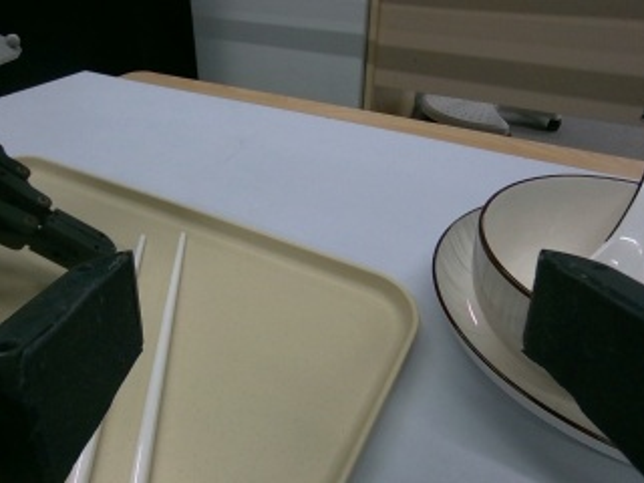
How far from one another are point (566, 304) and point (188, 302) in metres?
0.199

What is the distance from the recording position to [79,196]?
333mm

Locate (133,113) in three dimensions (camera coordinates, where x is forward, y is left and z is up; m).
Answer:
(0.484, 0.215, 0.146)

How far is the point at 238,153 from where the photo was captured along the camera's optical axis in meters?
0.401

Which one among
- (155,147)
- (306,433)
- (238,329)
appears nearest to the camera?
(306,433)

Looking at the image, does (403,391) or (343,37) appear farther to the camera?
(343,37)

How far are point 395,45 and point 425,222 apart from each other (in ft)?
4.045

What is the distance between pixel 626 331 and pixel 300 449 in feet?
0.454

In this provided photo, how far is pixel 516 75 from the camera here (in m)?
1.272

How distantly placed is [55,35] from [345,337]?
133.4 centimetres

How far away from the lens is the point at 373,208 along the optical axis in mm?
330

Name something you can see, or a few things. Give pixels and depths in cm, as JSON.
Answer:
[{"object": "bowl", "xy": [564, 226], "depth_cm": 22.6}, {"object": "chopsticks", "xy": [162, 353], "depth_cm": 21.2}]

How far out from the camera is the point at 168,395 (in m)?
0.195

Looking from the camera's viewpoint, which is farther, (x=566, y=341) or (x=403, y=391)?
(x=403, y=391)

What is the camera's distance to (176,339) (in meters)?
0.221

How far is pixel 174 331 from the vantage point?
22.6 cm

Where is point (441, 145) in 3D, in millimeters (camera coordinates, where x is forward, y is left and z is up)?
(422, -113, 91)

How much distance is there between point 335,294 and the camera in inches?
9.84
